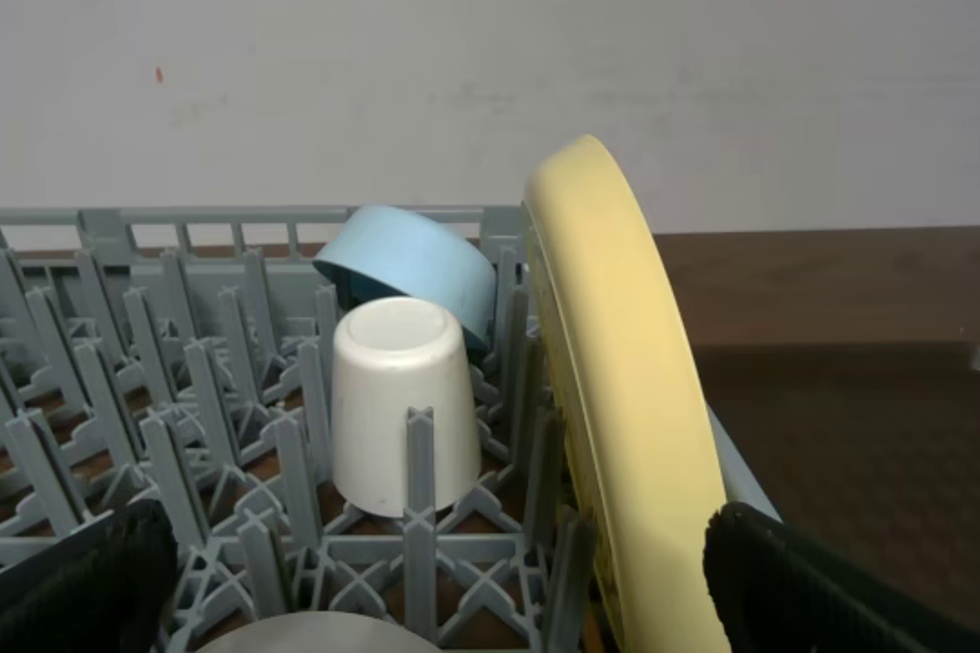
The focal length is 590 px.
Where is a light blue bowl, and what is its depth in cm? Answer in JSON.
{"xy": [396, 254], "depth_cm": 31.9}
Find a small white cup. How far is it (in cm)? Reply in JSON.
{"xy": [400, 352], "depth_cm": 24.3}
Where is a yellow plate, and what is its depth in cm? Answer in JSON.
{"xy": [641, 450], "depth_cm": 12.5}
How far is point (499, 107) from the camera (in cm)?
55.0
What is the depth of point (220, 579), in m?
0.26
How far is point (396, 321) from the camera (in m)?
0.26
